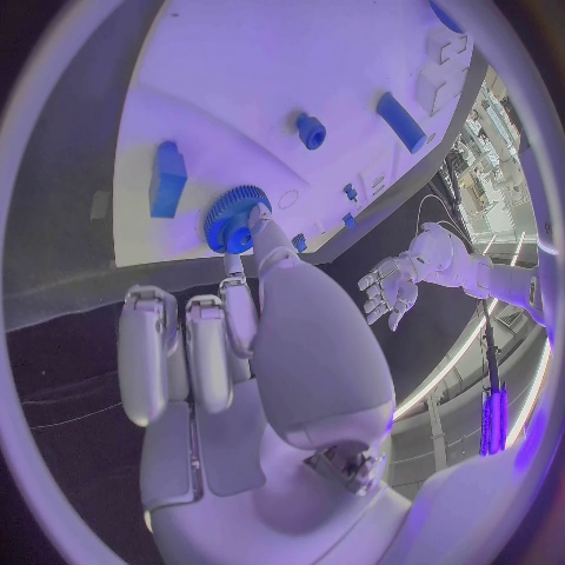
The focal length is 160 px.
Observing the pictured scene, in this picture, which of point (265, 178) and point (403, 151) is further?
point (403, 151)

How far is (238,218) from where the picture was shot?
0.390 feet

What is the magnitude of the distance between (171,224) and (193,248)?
0.043m

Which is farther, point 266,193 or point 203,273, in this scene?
point 203,273

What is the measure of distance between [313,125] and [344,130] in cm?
4.9

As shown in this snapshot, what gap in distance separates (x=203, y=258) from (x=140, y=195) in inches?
4.08

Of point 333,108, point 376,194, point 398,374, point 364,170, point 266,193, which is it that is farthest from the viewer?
point 398,374

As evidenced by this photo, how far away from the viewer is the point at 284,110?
6.5cm

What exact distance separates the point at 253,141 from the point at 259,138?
11mm

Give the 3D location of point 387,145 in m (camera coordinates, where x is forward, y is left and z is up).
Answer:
(0.140, -0.137, 0.136)

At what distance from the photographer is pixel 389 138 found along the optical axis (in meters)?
0.129

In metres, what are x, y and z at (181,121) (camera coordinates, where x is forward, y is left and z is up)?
(0.052, 0.044, 0.060)

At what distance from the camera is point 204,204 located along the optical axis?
105 millimetres

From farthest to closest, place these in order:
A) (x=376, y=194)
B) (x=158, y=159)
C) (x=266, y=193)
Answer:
(x=376, y=194) > (x=266, y=193) > (x=158, y=159)

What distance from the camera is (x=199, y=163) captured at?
76 mm

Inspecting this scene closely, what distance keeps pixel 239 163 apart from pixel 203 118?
1.46 inches

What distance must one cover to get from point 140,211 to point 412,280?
0.397m

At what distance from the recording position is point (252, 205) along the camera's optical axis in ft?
0.395

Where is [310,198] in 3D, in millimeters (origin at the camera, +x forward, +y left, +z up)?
(174, -39, 79)

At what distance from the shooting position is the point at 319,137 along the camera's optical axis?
0.069 metres

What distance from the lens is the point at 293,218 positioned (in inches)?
7.72

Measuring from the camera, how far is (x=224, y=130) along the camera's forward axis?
2.66 inches

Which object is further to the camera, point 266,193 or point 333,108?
point 266,193
